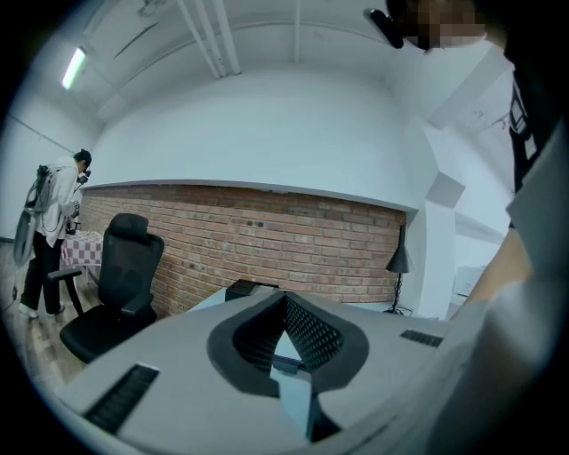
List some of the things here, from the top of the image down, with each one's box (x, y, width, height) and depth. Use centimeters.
black desk lamp: [385, 225, 28, 90]; 49.5 cm
black box: [225, 280, 53, 22]; 62.7 cm

